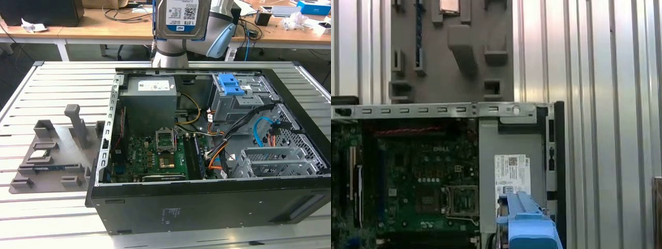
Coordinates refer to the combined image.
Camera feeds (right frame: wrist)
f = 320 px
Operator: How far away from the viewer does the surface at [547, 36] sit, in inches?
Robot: Approximately 22.5 in.
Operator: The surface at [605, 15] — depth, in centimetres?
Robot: Approximately 57.5 cm.
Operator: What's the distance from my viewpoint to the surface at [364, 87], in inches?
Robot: Approximately 22.3 in.
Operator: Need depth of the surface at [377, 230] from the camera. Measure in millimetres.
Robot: Approximately 514 mm.
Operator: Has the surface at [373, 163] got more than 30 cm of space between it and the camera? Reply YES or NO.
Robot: YES.
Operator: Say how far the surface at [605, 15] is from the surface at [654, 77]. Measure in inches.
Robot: Approximately 5.4 in.
